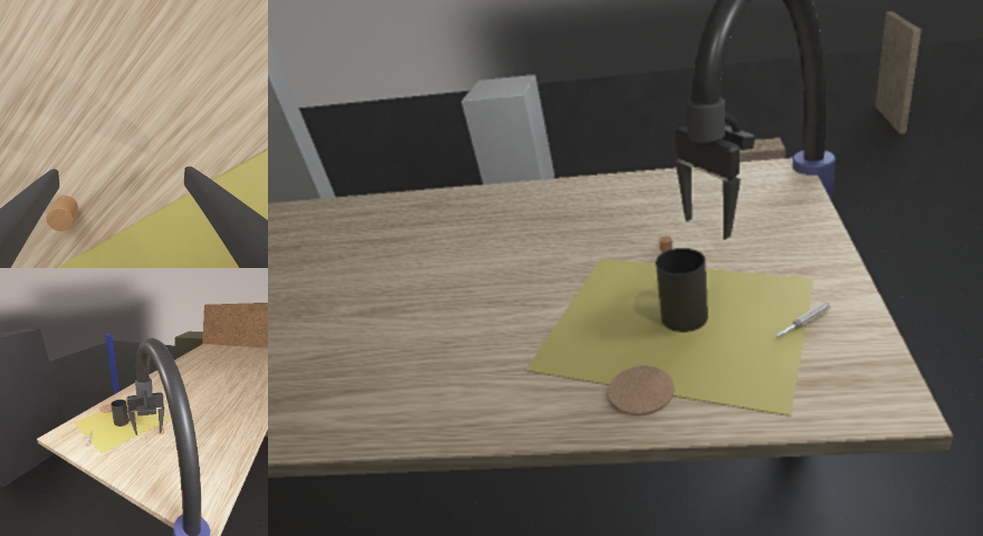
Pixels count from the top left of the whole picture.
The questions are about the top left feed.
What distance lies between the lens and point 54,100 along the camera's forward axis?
17.2 centimetres

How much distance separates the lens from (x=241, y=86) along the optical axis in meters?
0.177

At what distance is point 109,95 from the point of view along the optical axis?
17.3 cm

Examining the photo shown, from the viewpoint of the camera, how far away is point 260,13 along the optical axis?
0.164 metres

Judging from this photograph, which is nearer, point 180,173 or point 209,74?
point 209,74

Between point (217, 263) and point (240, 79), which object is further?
point (217, 263)

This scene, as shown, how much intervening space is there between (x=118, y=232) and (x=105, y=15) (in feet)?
0.656

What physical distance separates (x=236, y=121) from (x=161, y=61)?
8.3 centimetres

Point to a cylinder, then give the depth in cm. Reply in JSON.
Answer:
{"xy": [62, 213], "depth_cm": 17.6}

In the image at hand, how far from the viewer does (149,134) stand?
0.184 metres

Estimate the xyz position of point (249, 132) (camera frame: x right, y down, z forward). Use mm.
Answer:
(101, -2, 188)

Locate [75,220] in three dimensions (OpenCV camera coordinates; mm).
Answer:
(-59, 87, 202)

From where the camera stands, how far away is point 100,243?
209mm

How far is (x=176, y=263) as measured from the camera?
0.218 metres

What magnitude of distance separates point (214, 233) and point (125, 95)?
162mm

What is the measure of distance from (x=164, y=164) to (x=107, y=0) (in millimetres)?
145

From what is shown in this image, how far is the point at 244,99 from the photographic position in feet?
0.591
